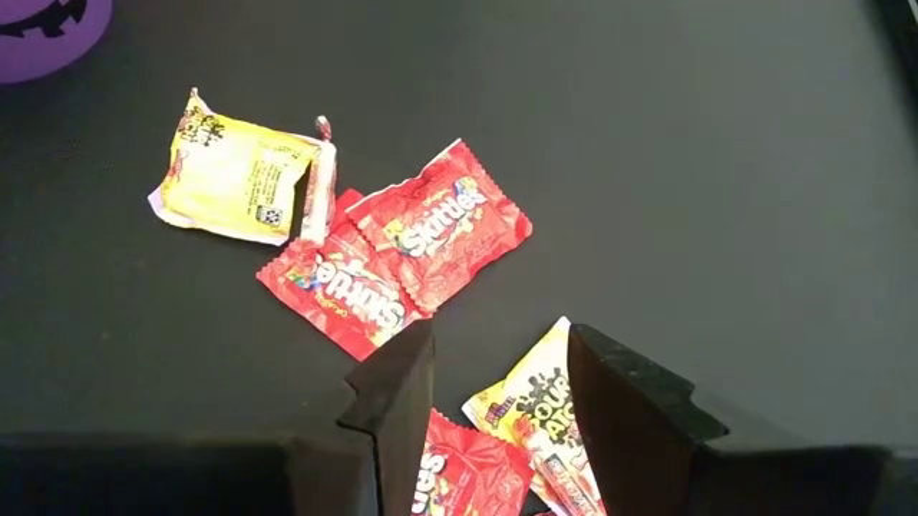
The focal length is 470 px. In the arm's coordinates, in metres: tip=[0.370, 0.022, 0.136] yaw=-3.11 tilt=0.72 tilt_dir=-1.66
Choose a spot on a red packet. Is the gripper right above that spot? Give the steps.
Red packet: pixel (441, 217)
Where the gripper would land: (457, 388)
Error right in the picture ≈ -0.011 m
Error up in the picture ≈ 0.089 m
Picture right, in the arm's axes = (cos(yaw), sin(yaw)) = (cos(-3.11), sin(-3.11)) = (-1.000, -0.032)
Picture up, in the arm's axes = (-sin(yaw), cos(yaw)) = (0.032, -1.000)
Move = error right × picture right + error up × picture up = -0.011 × (-1.000, -0.032) + 0.089 × (0.032, -1.000) = (0.014, -0.089) m
Goal = tip + move = (0.370, 0.022) + (0.014, -0.089) = (0.384, -0.067) m
Distance to move = √(0.014² + (-0.089)²) = 0.090 m
Lined up (within 0.02 m)? 0.090 ≥ 0.02, so no
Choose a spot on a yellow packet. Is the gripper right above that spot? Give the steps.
Yellow packet: pixel (240, 162)
Where the gripper would land: (457, 388)
Error right in the picture ≈ -0.118 m
Error up in the picture ≈ 0.111 m
Picture right, in the arm's axes = (cos(yaw), sin(yaw)) = (cos(-3.11), sin(-3.11)) = (-1.000, -0.032)
Picture up, in the arm's axes = (-sin(yaw), cos(yaw)) = (0.032, -1.000)
Move = error right × picture right + error up × picture up = -0.118 × (-1.000, -0.032) + 0.111 × (0.032, -1.000) = (0.122, -0.107) m
Goal = tip + move = (0.370, 0.022) + (0.122, -0.107) = (0.492, -0.085) m
Distance to move = √(0.122² + (-0.107)²) = 0.162 m
Lined up (within 0.02 m)? 0.162 ≥ 0.02, so no
